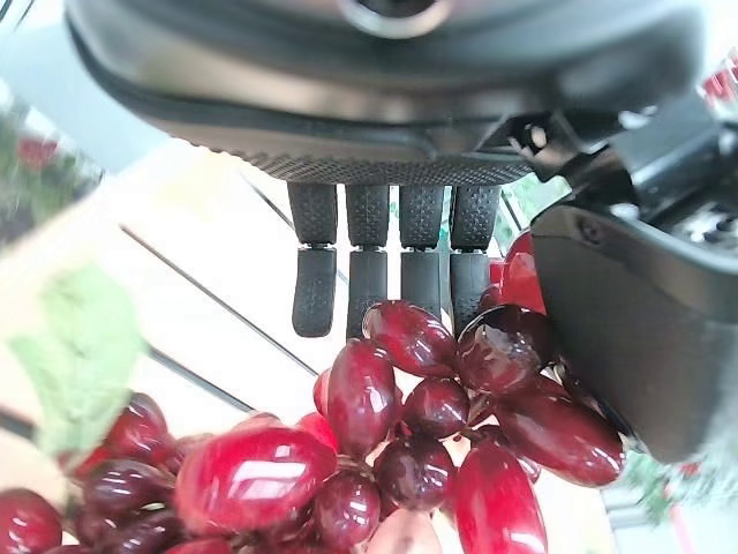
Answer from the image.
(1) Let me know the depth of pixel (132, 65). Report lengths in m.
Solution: Approximately 0.046 metres.
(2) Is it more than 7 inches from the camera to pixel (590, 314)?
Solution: no
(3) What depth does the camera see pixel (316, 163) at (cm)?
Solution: Approximately 7.9 centimetres.
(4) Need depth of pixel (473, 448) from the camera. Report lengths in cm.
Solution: It's about 8.0 centimetres away.
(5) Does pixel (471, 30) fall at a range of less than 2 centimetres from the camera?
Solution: no
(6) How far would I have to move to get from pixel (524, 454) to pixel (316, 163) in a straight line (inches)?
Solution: Around 3.5 inches.
